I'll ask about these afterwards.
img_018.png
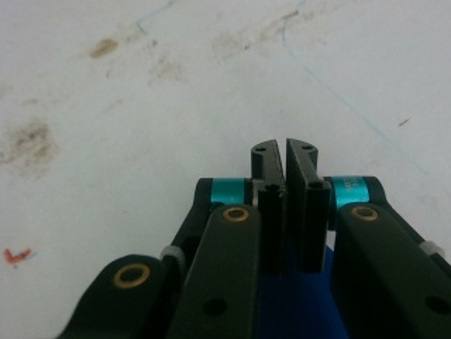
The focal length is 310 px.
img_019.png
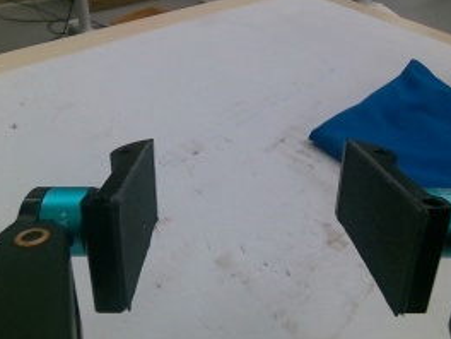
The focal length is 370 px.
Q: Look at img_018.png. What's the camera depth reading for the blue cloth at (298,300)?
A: The blue cloth at (298,300) sits about 3.5 in away.
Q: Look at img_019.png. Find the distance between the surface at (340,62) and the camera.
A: About 17.3 in from the camera.
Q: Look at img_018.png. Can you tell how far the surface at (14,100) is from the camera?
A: The surface at (14,100) sits about 6.8 in away.
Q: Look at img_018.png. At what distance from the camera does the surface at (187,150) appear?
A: About 5.6 in.
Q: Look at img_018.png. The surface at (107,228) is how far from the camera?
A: Approximately 5.2 in.
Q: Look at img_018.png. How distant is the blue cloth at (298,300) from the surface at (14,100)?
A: I get 6.8 in.
